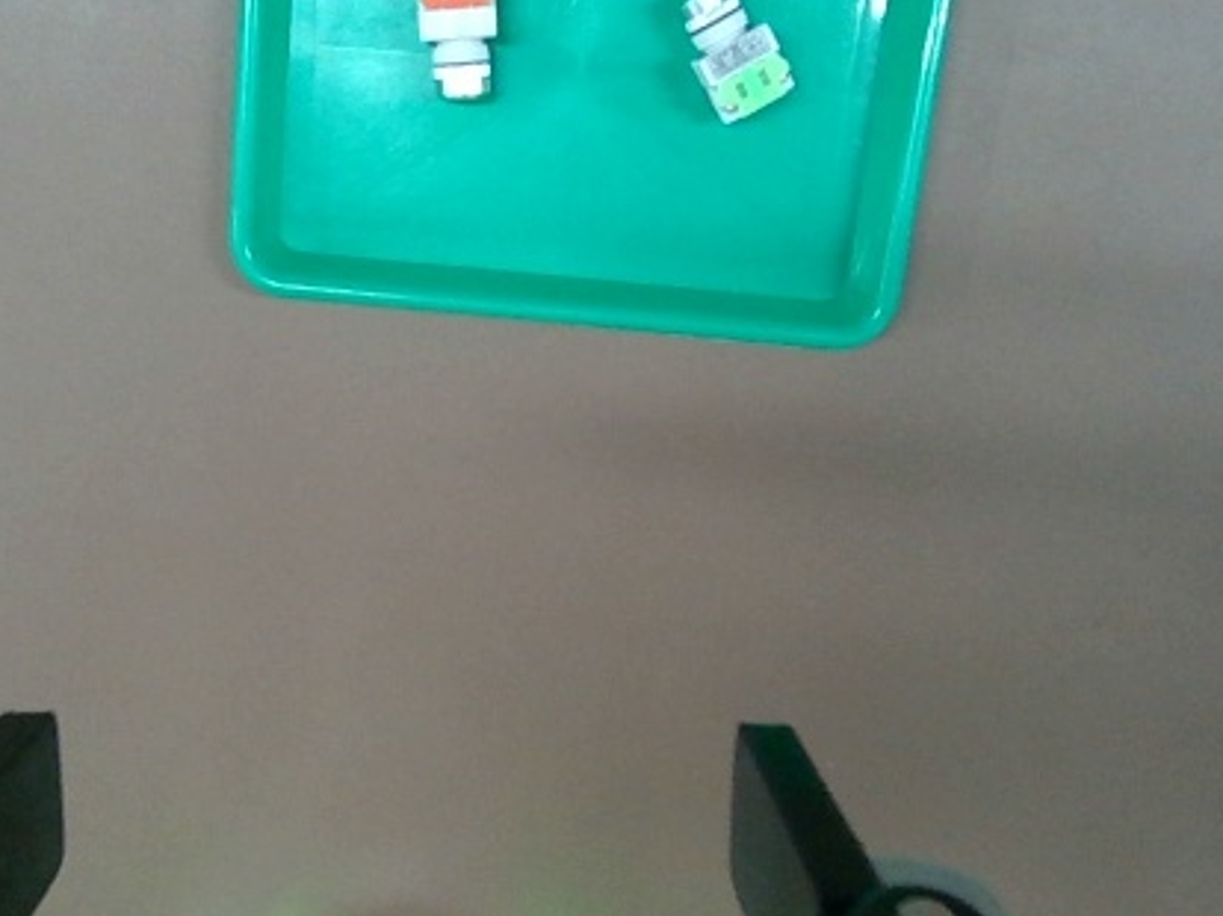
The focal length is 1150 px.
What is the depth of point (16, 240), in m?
0.605
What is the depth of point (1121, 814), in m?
0.667
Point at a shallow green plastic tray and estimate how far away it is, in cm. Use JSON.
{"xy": [589, 196], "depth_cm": 59.1}
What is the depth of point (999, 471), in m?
0.619
